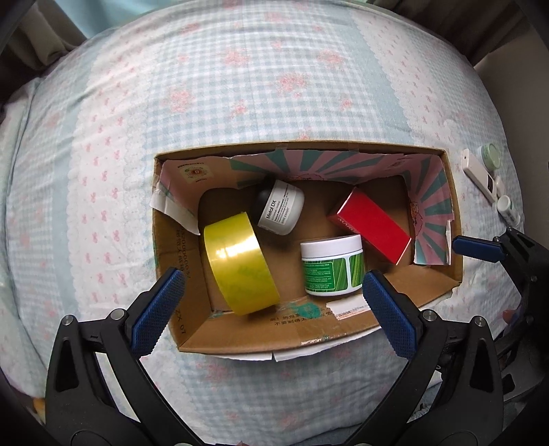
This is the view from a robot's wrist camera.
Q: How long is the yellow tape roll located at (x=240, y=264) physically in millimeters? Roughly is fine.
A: About 91 mm
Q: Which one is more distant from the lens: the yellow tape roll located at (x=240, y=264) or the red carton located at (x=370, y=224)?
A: The red carton
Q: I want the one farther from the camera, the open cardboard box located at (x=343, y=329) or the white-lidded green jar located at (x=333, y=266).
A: The white-lidded green jar
